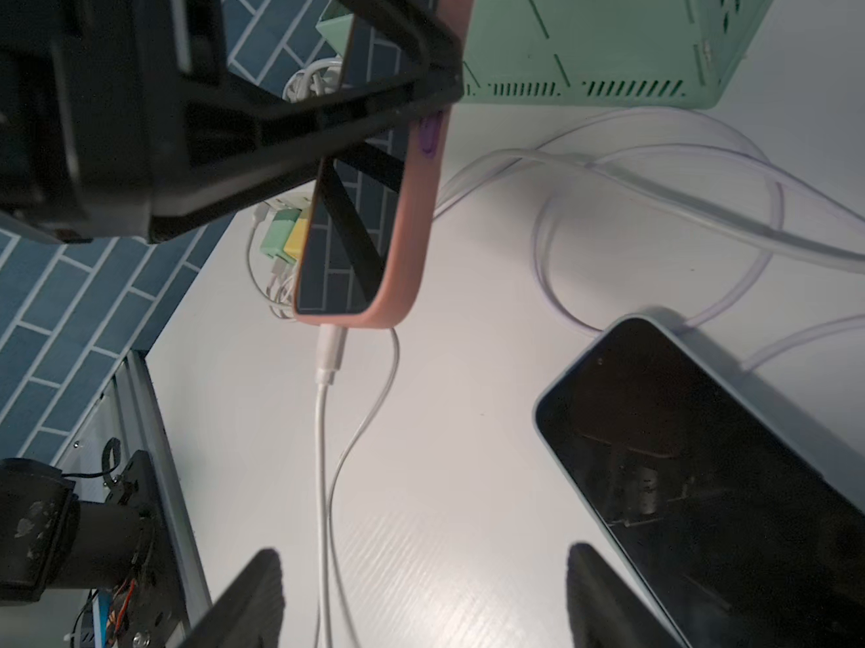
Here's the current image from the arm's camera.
how much do i slide the jaws over and up or down so they're lined up on the pink-cased phone at (414,223)
I need it in inches. Count right and down as positive. +0.0, -2.1
